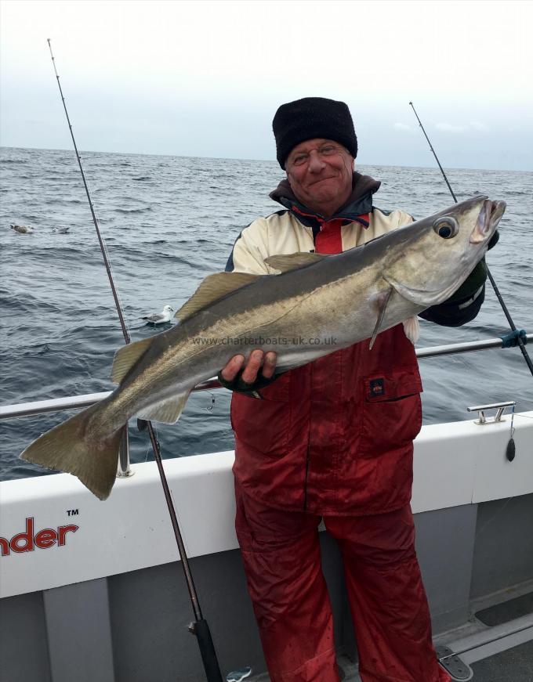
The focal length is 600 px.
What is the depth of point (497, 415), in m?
3.71
